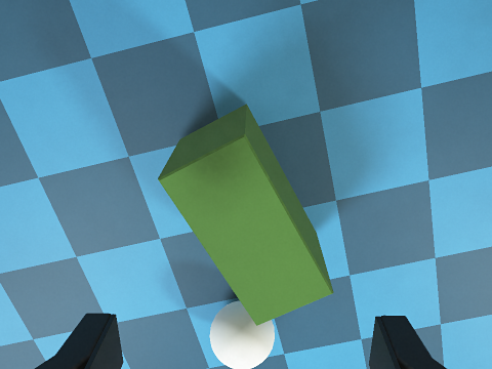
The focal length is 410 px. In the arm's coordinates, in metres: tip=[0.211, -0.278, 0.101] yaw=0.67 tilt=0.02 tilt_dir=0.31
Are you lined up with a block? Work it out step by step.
Block: at (247, 216)
Going straight down, the gripper lands at: (247, 255)
Error right in the picture ≈ 0.000 m
Error up in the picture ≈ 0.019 m
Picture right, in the arm's axes = (cos(yaw), sin(yaw)) = (cos(0.67), sin(0.67)) = (0.784, 0.621)
Picture up, in the arm's axes = (-sin(yaw), cos(yaw)) = (-0.621, 0.784)
Move = error right * picture right + error up * picture up = 0.000 * (0.784, 0.621) + 0.019 * (-0.621, 0.784) = (-0.012, 0.015) m
Target = tip + move = (0.211, -0.278) + (-0.012, 0.015) = (0.199, -0.263) m
Length of the move = sqrt((-0.012)^2 + 0.015^2) = 0.019 m
Lined up (within 0.02 m)? 0.019 < 0.02, so yes
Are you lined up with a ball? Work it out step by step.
Ball: at (240, 337)
Going straight down, the gripper lands at: (247, 255)
Error right in the picture ≈ -0.005 m
Error up in the picture ≈ -0.070 m
Picture right, in the arm's axes = (cos(yaw), sin(yaw)) = (cos(0.67), sin(0.67)) = (0.784, 0.621)
Picture up, in the arm's axes = (-sin(yaw), cos(yaw)) = (-0.621, 0.784)
Move = error right * picture right + error up * picture up = -0.005 * (0.784, 0.621) + (-0.070) * (-0.621, 0.784) = (0.040, -0.058) m
Target = tip + move = (0.211, -0.278) + (0.040, -0.058) = (0.251, -0.336) m
Length of the move = sqrt(0.040^2 + (-0.058)^2) = 0.070 m
Lined up (within 0.02 m)? 0.070 >= 0.02, so no
